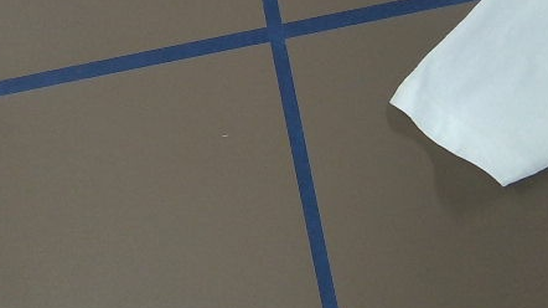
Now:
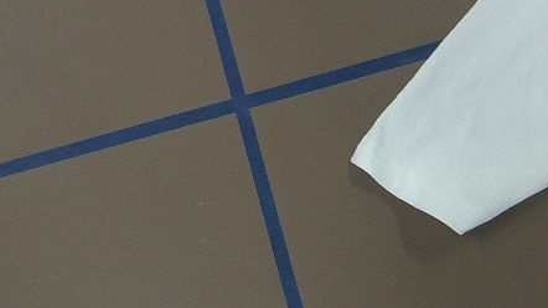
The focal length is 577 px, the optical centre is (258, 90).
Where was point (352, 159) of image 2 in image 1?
[392, 100]
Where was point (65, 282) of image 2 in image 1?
[76, 208]
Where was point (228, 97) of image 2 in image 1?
[263, 25]
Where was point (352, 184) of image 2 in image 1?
[389, 126]
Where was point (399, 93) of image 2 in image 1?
[448, 34]
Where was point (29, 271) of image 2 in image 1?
[38, 194]
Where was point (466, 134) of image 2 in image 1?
[516, 82]
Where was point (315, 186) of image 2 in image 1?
[349, 126]
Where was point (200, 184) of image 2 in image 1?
[226, 115]
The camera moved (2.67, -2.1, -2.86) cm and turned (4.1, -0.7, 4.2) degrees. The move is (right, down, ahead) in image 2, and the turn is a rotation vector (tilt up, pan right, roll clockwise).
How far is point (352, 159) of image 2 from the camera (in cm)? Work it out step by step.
Match in image 1: (392, 100)
Lens distortion: small
Without the rotation = (392, 100) rotated by (-4.1, 0.7, -4.2) degrees = (402, 131)
Disparity in x = 402 − 352 = 50 px
Pixels from centre = 402 − 258 = 144 px
Depth = (focal length × move right − pixels from centre × move ahead) / disparity = (577 × 2.67 − 144 × (-2.86)) / 50 = (1540.59 − (-411.84)) / 50 = 1952.43 / 50 = 39.0 cm
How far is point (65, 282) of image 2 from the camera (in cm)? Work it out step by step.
Match in image 1: (76, 208)
Lens distortion: small
Without the rotation = (76, 208) rotated by (-4.1, 0.7, -4.2) degrees = (91, 264)
Disparity in x = 91 − 65 = 26 px
Pixels from centre = 91 − 258 = -167 px
Depth = (focal length × move right − pixels from centre × move ahead) / disparity = (577 × 2.67 − (-167) × (-2.86)) / 26 = (1540.59 − 477.62) / 26 = 1062.97 / 26 = 40.9 cm
